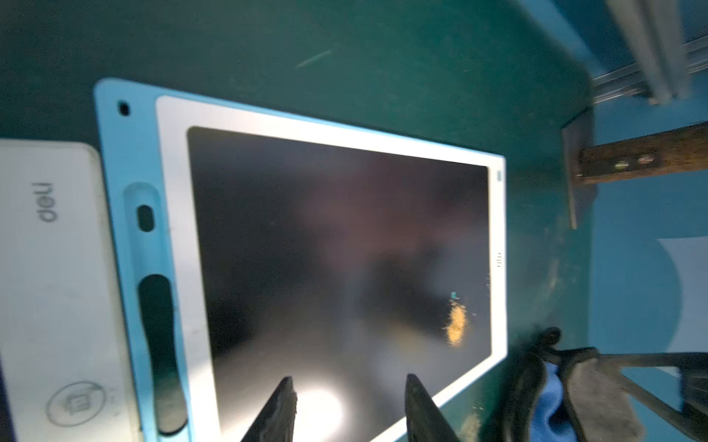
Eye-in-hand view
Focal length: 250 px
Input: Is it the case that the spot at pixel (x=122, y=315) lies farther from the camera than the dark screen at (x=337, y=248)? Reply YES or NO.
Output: NO
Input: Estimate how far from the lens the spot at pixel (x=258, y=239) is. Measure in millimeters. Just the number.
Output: 114
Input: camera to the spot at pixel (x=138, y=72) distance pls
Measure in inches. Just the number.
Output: 3.6
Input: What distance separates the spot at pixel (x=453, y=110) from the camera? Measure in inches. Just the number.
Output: 7.7
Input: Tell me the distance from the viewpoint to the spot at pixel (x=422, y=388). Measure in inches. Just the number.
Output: 3.3
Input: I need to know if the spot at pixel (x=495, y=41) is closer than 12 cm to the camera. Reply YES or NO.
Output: NO
